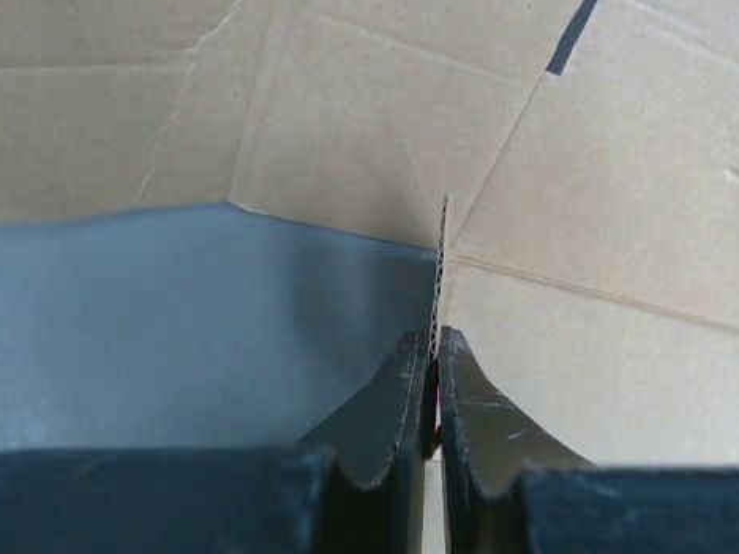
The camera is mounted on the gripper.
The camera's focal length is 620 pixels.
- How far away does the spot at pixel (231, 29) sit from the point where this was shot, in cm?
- About 16.9cm
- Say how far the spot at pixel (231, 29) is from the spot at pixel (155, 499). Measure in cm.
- About 15.9cm
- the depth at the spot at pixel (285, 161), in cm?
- About 17.1cm
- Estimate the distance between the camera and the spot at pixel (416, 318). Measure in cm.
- About 17.9cm
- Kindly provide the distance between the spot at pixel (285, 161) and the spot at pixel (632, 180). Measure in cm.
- About 11.3cm
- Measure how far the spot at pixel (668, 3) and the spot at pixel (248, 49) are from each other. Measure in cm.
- About 13.9cm
